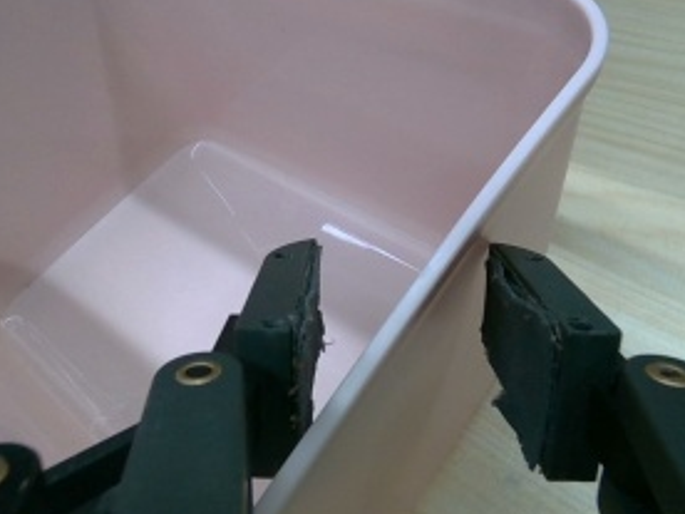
Query: Pixel (651, 279) is it farther from camera than pixel (165, 413)?
Result: yep
Query: Calculate the distance from pixel (487, 21) to pixel (269, 167).
Result: 14.8 cm
Query: does pixel (269, 167) sit closer to the lens than pixel (487, 21) does
Result: nope
Query: Could you work out the distance between pixel (651, 279) and pixel (477, 13)?
Result: 12.7 cm
Query: What's the depth to pixel (500, 257)?
Result: 9.5 cm
Query: Give me the direct distance from pixel (165, 413) to pixel (500, 257).
Result: 6.1 cm
